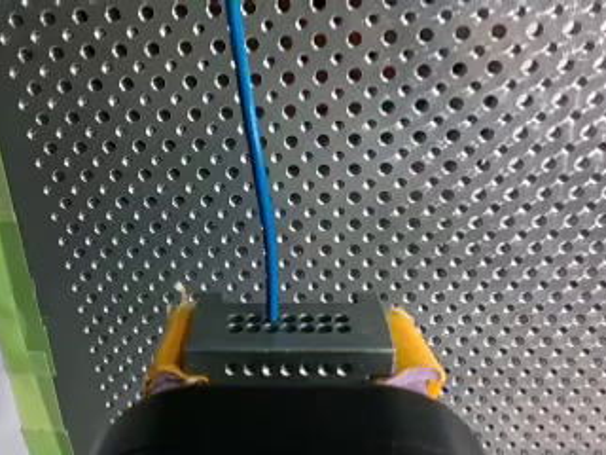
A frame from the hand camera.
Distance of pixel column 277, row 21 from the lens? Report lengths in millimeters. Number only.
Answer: 333
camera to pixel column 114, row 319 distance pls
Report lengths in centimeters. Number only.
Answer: 44.1
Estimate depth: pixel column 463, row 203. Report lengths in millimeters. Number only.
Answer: 382
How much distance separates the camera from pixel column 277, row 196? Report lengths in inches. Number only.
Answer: 15.1
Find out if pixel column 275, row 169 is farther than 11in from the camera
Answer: yes
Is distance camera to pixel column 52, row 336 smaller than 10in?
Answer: no
